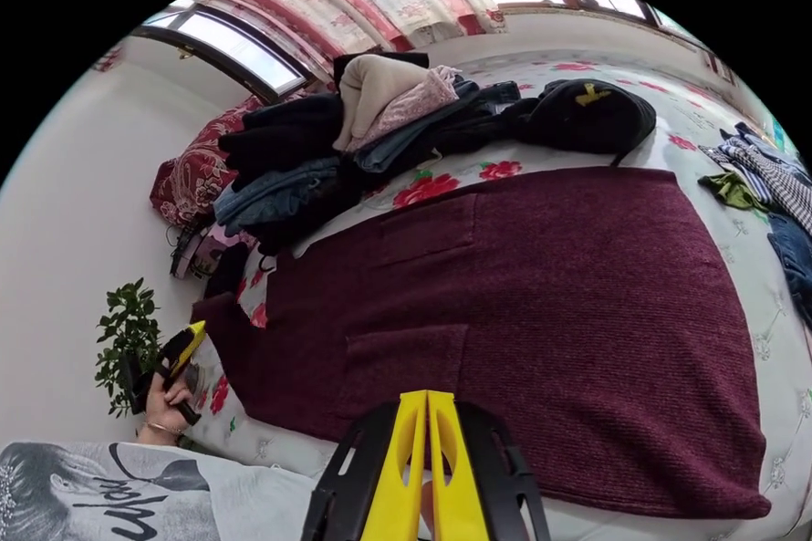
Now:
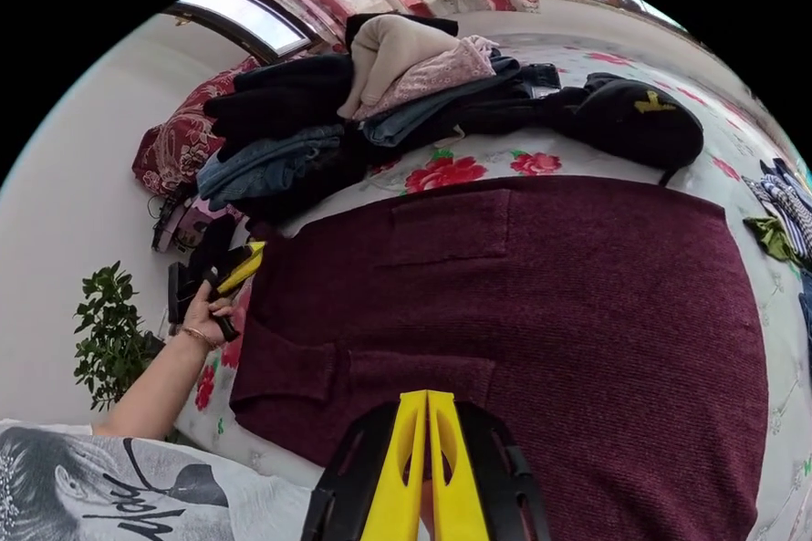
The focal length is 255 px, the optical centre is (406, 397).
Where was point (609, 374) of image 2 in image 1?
[570, 319]
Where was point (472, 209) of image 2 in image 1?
[445, 213]
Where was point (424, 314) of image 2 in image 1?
[408, 297]
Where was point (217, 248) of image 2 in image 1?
[231, 275]
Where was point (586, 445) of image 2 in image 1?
[557, 382]
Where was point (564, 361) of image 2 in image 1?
[527, 314]
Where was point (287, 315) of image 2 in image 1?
[295, 317]
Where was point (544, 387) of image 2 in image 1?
[512, 338]
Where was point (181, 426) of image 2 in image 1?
[194, 433]
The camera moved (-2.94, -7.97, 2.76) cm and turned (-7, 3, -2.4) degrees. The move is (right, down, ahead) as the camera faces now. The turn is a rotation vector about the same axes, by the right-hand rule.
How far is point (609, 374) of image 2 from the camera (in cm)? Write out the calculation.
In image 1: (570, 319)
Lens distortion: too large to triangulate
Depth by eye: about 19.7 cm
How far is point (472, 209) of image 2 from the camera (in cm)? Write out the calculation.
In image 1: (445, 213)
Lens distortion: too large to triangulate
Depth by eye: about 28.2 cm
